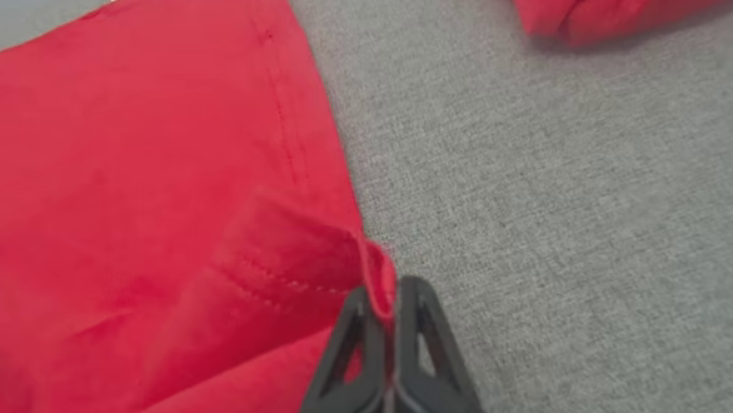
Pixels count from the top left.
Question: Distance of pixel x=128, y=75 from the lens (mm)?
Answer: Approx. 252 mm.

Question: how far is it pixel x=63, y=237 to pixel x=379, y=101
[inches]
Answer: Approx. 4.3 in.

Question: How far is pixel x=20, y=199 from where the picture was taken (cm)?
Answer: Approx. 21.9 cm.

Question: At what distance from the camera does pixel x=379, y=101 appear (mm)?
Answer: Approx. 202 mm.

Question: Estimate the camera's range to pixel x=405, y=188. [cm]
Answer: Approx. 17.5 cm.

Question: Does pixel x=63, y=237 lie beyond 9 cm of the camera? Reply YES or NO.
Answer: YES.

